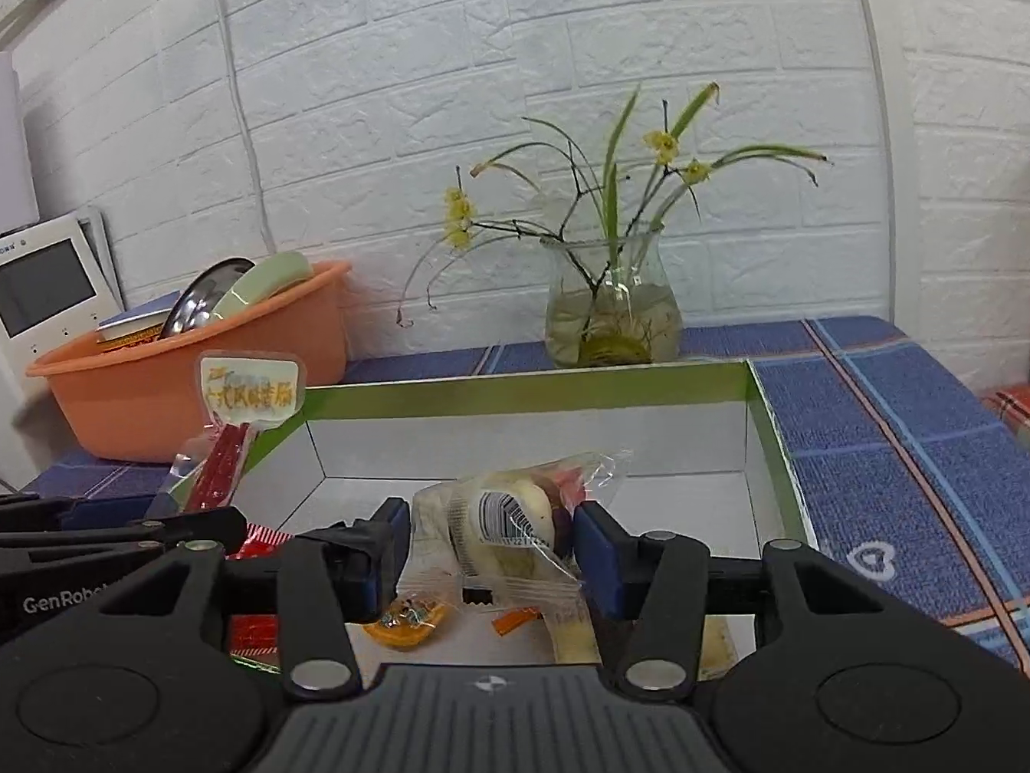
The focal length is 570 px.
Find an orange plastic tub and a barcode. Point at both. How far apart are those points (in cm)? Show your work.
Orange plastic tub: pixel (131, 405), depth ≈ 40.4 cm
Barcode: pixel (501, 519), depth ≈ 12.8 cm
Offset across the image ≈ 30.2 cm
Depth offset = 40.4 − 12.8 = 27.6 cm
Straight-line distance = √(offset across the image² + depth offset²) = √(30.2² + 27.6²) = 40.9 cm
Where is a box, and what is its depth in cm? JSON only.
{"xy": [710, 474], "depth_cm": 30.1}
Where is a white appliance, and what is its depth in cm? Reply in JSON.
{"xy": [29, 291], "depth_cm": 55.2}
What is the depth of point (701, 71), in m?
0.447
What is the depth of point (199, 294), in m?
0.410
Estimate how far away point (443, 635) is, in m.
0.224
